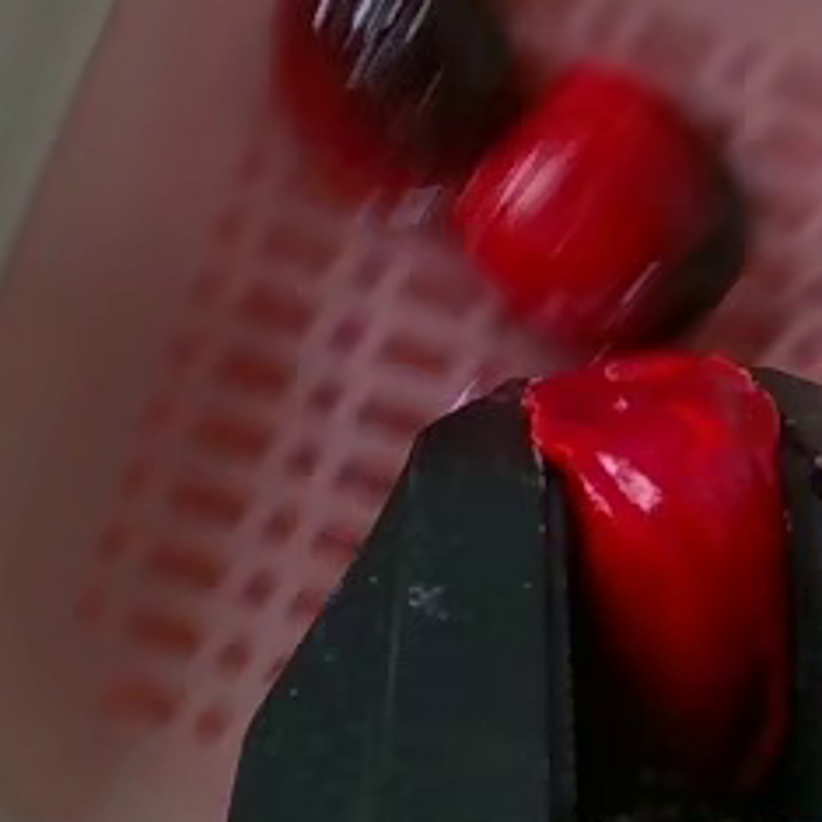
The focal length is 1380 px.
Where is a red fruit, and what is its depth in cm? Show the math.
Position in the image: (603, 211)
Endpoints: (513, 130), (706, 313)
Apparent span = √((706 - 513)² + (313 - 130)²) = 266 px
Physical span ≈ 3.0 cm
Depth = focal length · physical span / apparent span = 1380 · 3.0 / 266 = 15.6 cm
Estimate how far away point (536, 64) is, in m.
0.166
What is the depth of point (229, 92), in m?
0.168
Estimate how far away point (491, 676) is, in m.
0.062
